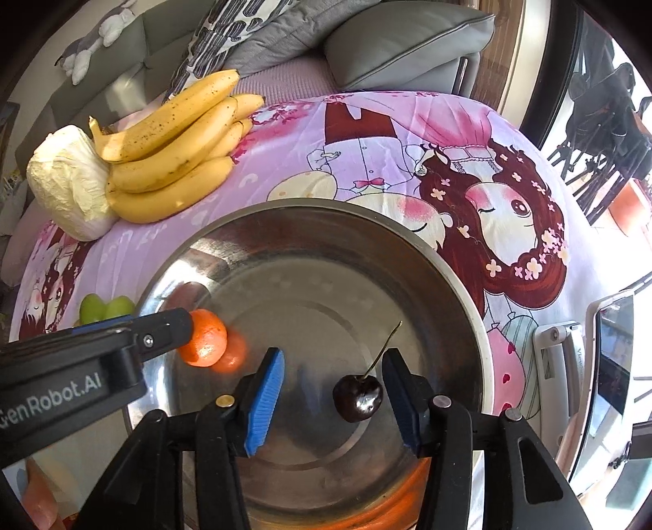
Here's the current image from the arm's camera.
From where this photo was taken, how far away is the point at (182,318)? Its depth is about 11.0 centimeters.
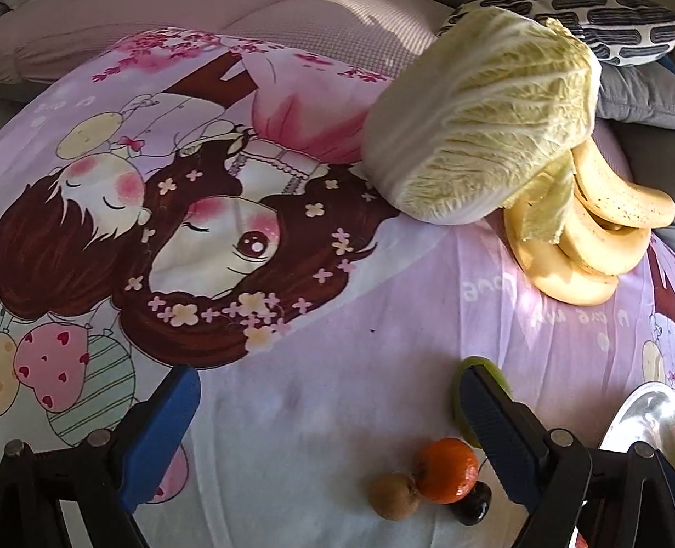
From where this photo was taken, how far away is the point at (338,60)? Its depth is about 36.1 centimeters.
